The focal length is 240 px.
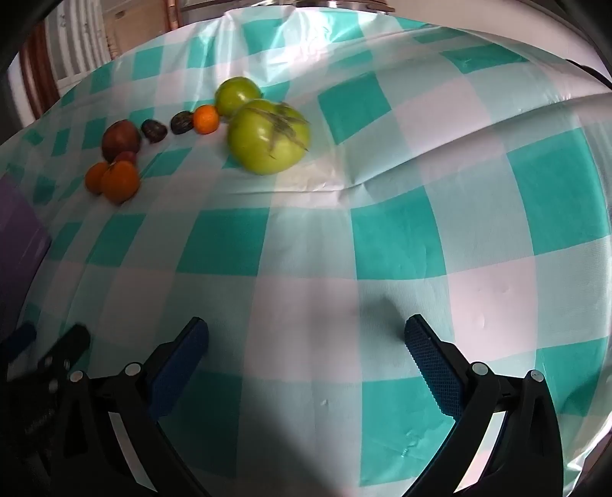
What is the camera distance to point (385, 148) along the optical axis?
0.143 metres

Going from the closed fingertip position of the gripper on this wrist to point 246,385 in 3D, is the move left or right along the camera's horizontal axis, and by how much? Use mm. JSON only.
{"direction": "left", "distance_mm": 30}

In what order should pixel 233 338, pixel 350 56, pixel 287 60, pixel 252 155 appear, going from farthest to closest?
pixel 287 60 → pixel 350 56 → pixel 252 155 → pixel 233 338

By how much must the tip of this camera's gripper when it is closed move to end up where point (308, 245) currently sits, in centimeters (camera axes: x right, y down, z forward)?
(0.0, -4.1, 1.5)

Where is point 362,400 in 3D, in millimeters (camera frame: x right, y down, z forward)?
(25, 68, 91)

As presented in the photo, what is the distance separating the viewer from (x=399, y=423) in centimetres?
8.2

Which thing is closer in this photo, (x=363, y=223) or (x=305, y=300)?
(x=305, y=300)

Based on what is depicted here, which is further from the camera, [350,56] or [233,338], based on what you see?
[350,56]

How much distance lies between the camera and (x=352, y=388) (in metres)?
0.095

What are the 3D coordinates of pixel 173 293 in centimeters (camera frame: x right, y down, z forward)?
(-8.2, 2.5, 12.8)

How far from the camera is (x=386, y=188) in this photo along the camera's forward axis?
0.148 m

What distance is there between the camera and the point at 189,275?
135 mm

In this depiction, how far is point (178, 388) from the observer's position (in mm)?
73

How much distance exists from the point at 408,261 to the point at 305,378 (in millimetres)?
86

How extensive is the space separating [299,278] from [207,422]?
9.3 centimetres

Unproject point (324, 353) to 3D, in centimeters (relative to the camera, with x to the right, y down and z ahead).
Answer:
(0.8, 4.8, 10.6)

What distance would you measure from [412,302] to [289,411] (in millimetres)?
83

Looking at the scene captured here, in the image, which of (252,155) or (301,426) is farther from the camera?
(252,155)

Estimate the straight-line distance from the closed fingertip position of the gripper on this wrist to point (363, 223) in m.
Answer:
0.069

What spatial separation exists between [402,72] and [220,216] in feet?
0.577

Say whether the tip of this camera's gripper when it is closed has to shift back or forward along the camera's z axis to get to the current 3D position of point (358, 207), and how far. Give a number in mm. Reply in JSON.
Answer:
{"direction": "forward", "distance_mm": 28}

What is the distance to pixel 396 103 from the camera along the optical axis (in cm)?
12.8

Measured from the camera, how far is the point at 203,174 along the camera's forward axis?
0.199 meters

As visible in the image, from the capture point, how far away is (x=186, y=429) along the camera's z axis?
8.2 cm

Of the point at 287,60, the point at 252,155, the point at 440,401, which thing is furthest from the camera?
the point at 287,60

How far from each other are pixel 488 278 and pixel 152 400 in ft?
0.549

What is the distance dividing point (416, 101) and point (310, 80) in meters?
0.154
